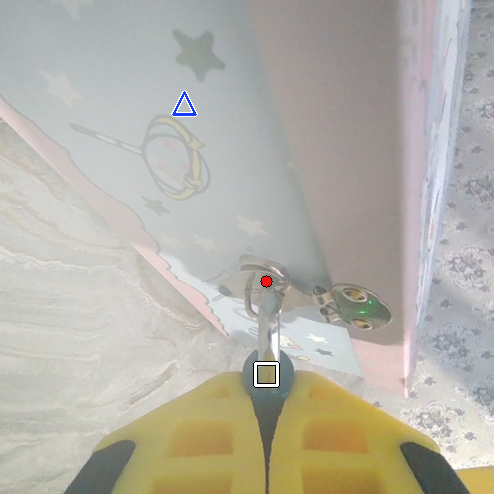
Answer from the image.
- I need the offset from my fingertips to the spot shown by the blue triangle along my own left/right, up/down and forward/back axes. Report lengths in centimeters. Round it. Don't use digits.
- left by one centimetre, then up by seven centimetres, then back by one centimetre
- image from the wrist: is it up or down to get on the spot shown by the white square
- up
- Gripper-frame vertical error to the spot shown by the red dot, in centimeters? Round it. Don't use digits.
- up by three centimetres
